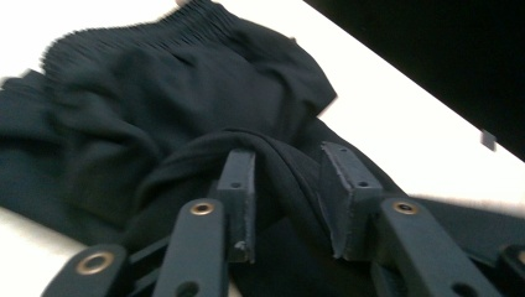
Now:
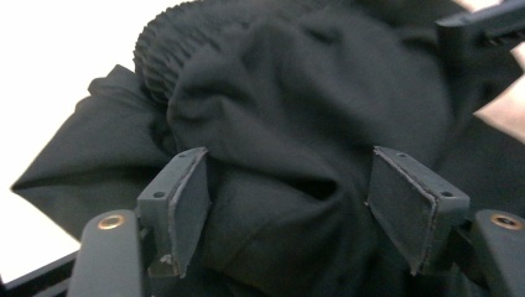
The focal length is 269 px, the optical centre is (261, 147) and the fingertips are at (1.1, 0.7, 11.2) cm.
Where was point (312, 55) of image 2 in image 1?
[172, 71]
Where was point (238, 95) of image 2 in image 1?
[106, 93]
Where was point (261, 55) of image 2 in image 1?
[130, 68]
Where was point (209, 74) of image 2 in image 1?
[87, 77]
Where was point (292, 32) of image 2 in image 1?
[160, 56]
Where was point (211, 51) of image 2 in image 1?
[91, 62]
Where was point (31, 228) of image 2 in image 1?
out of view
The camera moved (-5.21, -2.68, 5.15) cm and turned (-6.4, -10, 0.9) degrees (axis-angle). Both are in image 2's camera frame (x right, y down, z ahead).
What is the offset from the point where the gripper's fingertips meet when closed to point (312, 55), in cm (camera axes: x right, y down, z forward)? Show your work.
Match in image 1: (172, 71)
Lens distortion: small
With the camera's turn undone = (172, 71) rotated by (6.4, 10, -0.9) degrees = (218, 42)
Disparity in x = 218 - 312 = -94 px
Pixels from centre = 218 - 261 = -43 px
Depth = (focal length * move right - pixels from centre * move ahead) / disparity = (269 * (-5.21) - (-43) * 5.15) / (-94) = (-1401.49 - (-221.45)) / (-94) = -1180.04 / (-94) = 12.6 cm
Right of the camera = (x - centre x) * depth / focal length = (312 - 261) * 12.6 / 269 = 2.4 cm
Down from the camera = (y - centre y) * depth / focal length = (55 - 147) * 12.6 / 269 = -4.3 cm
Offset = (right, down, depth) - fingertips = (2.4, -4.3, 12.6) - (1.1, 0.7, 11.2) = (1.3, -5.0, 1.4) cm
Between the fingers? no
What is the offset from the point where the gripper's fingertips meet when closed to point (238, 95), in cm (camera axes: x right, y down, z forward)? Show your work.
Match in image 1: (106, 93)
Lens distortion: small
With the camera's turn undone = (106, 93) rotated by (6.4, 10, -0.9) degrees = (159, 69)
Disparity in x = 159 - 238 = -79 px
Pixels from centre = 159 - 261 = -102 px
Depth = (focal length * move right - pixels from centre * move ahead) / disparity = (269 * (-5.21) - (-102) * 5.15) / (-79) = (-1401.49 - (-525.3)) / (-79) = -876.19 / (-79) = 11.1 cm
Right of the camera = (x - centre x) * depth / focal length = (238 - 261) * 11.1 / 269 = -0.9 cm
Down from the camera = (y - centre y) * depth / focal length = (95 - 147) * 11.1 / 269 = -2.1 cm
Offset = (right, down, depth) - fingertips = (-0.9, -2.1, 11.1) - (1.1, 0.7, 11.2) = (-2.0, -2.8, -0.1) cm
Between the fingers? no
